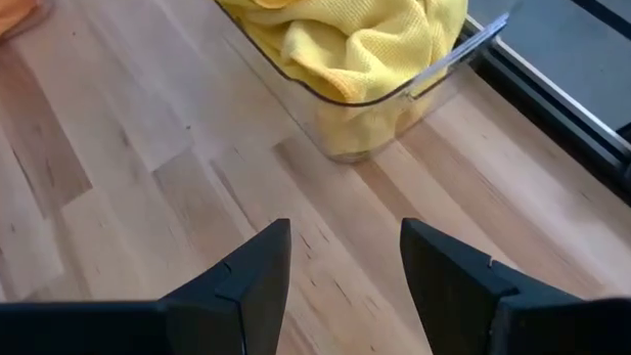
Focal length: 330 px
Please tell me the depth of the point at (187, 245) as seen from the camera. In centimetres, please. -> Its depth is about 25.4 cm.
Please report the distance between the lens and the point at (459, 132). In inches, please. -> Somewhere near 10.8 in.
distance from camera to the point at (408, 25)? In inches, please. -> Estimated at 7.2 in.
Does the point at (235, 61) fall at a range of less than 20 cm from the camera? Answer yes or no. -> No
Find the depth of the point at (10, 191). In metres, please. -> Depth: 0.278 m.
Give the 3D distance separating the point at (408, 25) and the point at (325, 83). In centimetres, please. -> Best guess: 6.0 cm.
